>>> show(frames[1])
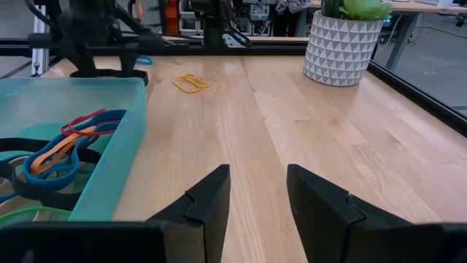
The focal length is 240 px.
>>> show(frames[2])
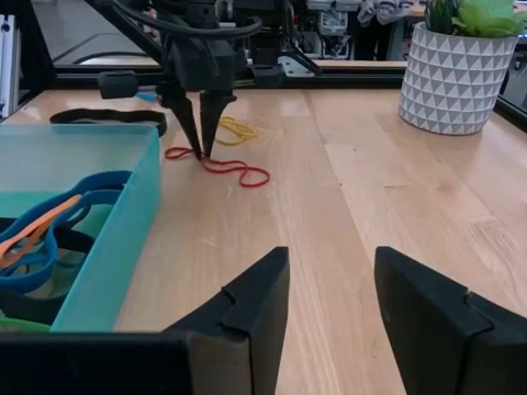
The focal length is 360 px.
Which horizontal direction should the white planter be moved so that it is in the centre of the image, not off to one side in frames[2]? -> Left
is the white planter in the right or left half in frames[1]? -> Right
